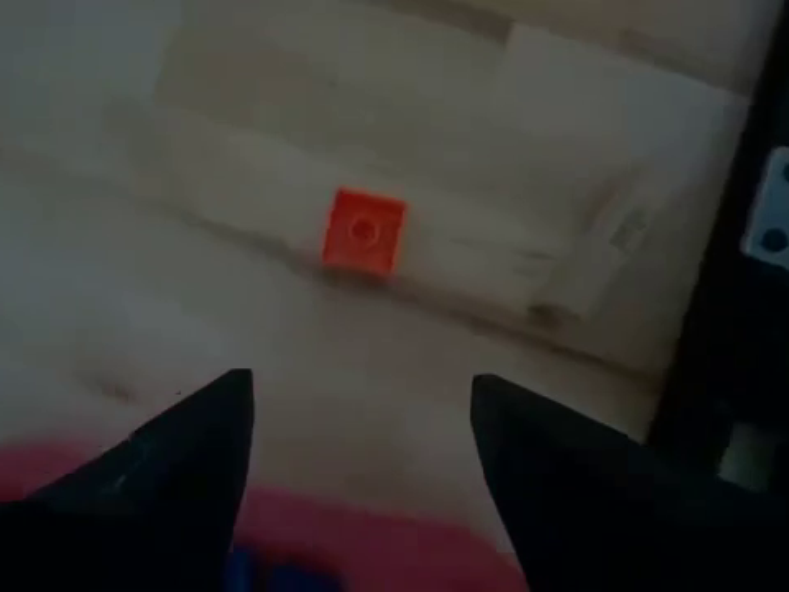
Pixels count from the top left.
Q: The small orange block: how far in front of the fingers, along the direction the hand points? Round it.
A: 13 centimetres
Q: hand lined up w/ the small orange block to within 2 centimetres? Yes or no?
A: yes
